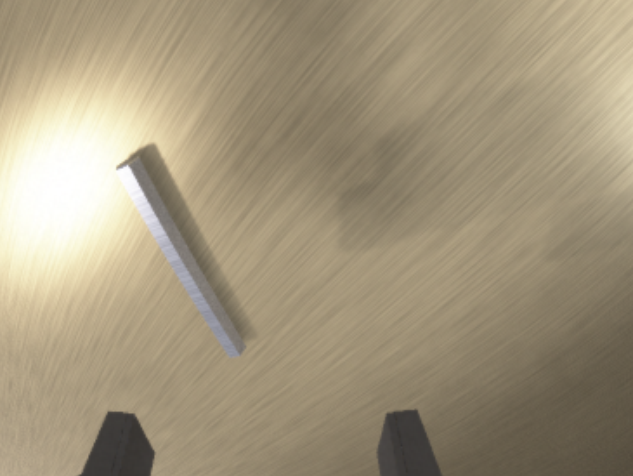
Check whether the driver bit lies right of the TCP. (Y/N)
N
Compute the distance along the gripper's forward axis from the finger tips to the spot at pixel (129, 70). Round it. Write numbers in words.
six centimetres
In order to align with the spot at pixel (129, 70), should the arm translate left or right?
left
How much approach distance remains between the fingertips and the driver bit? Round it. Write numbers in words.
five centimetres
